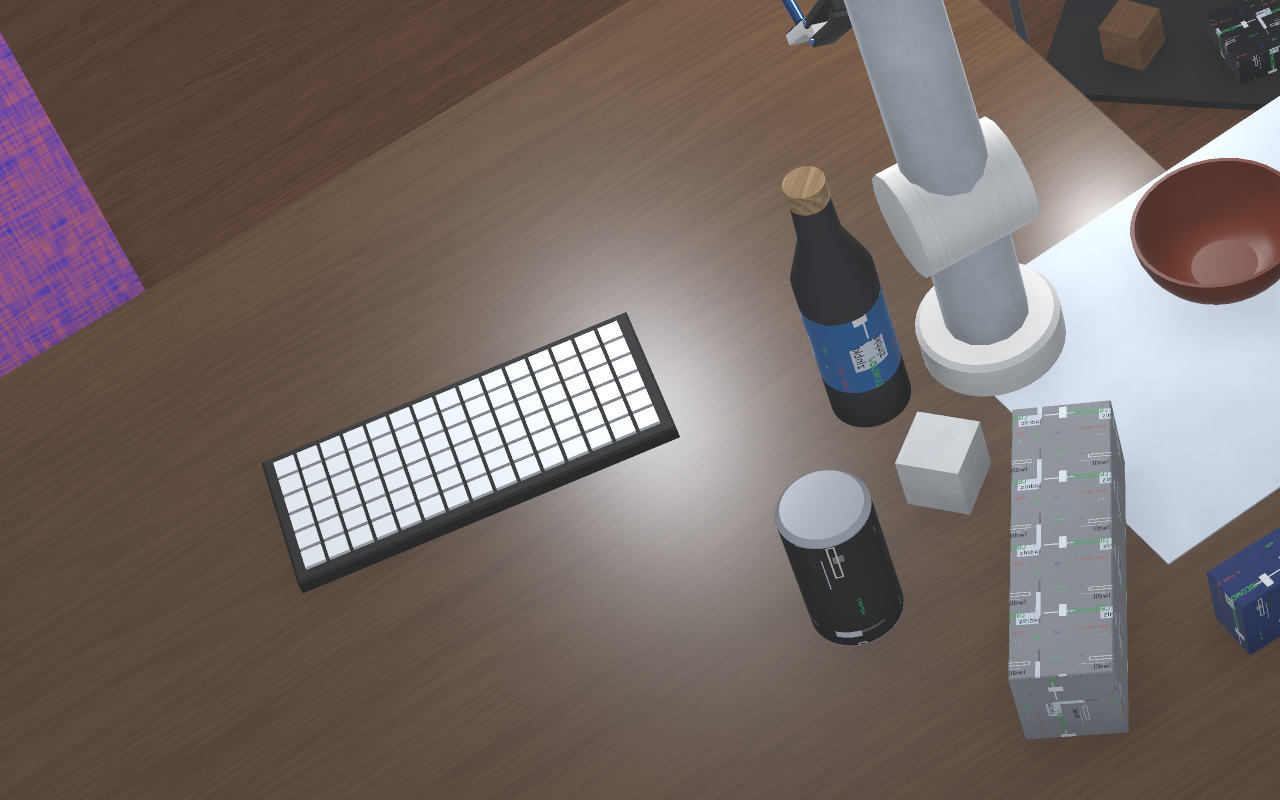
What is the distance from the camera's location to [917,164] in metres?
2.184

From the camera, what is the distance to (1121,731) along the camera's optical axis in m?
2.116

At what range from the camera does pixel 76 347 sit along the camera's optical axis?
2.604 meters

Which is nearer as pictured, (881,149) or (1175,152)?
(881,149)

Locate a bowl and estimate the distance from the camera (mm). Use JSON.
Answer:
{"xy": [1211, 230], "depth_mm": 2366}

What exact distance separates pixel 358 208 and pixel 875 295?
54.5 cm

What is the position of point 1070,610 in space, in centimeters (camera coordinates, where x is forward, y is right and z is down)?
(210.3, 28.1, 13.7)

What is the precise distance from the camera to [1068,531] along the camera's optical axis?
214.3 cm

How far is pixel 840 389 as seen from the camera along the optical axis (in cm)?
231.3

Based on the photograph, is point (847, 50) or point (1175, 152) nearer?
point (847, 50)

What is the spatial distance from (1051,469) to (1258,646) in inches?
7.14

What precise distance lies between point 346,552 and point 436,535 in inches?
2.65

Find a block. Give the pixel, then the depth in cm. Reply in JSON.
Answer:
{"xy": [943, 462], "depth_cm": 224.1}

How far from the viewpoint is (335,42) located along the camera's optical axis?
3977 millimetres

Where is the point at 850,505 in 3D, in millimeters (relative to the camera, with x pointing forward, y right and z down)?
(2141, 140, 70)

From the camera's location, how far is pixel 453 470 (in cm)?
239.3

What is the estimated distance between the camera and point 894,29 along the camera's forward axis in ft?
6.894

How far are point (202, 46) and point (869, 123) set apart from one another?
1684 mm
